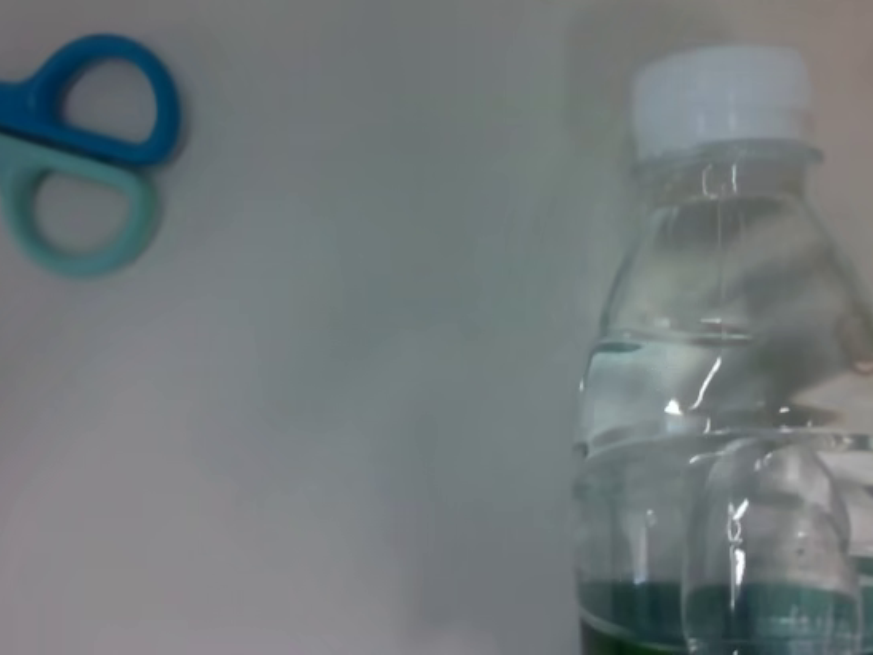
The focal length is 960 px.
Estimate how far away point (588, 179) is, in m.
0.206
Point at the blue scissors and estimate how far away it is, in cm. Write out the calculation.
Position in the image: (31, 144)
Endpoints: (81, 39), (81, 276)
Size in pixels = 276 - 39 = 237 px
Real size ~ 5.3 cm
Distance = focal length * real size / size in pixels = 960 * 5.3 / 237 = 21.5 cm
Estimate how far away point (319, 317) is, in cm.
21.0
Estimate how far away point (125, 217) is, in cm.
21.7
